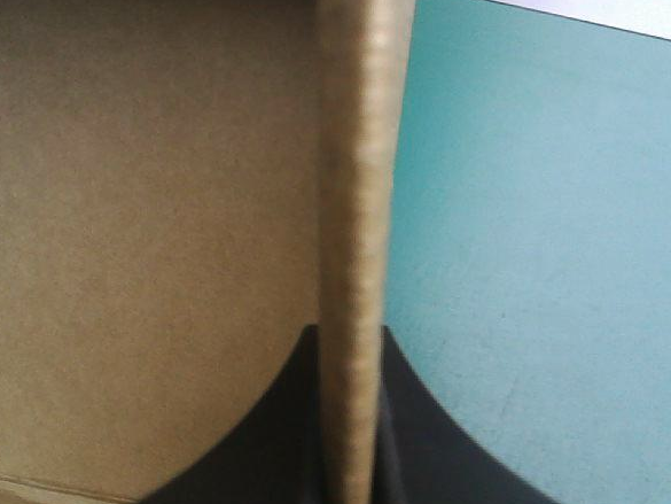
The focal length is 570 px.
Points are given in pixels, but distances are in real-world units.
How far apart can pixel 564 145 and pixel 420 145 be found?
0.100 metres

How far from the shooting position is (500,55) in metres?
0.433

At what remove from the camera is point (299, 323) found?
175 mm

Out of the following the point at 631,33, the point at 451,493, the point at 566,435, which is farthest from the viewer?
the point at 631,33

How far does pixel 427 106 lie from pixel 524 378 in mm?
206

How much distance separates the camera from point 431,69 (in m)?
0.436

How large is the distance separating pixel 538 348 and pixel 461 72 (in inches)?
8.47

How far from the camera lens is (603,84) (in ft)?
1.353

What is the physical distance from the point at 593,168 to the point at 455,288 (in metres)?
0.130

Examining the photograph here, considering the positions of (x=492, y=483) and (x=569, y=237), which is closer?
(x=492, y=483)

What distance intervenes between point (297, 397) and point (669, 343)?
0.323 m

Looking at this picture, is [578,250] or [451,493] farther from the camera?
[578,250]

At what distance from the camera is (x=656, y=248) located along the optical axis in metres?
0.361

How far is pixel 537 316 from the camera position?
35.3cm

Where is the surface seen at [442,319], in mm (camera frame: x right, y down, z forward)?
(67, 42, 359)

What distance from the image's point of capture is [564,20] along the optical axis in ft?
1.441

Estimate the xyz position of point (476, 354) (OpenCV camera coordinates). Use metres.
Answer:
(0.086, 0.062, 0.349)

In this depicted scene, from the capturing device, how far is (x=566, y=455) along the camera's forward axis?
0.324m

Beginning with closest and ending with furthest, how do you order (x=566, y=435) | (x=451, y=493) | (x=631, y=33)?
1. (x=451, y=493)
2. (x=566, y=435)
3. (x=631, y=33)

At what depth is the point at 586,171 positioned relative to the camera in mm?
387

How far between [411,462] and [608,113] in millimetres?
399

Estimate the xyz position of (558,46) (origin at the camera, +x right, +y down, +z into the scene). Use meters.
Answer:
(0.172, -0.159, 0.430)

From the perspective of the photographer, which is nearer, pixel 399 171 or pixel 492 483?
pixel 492 483
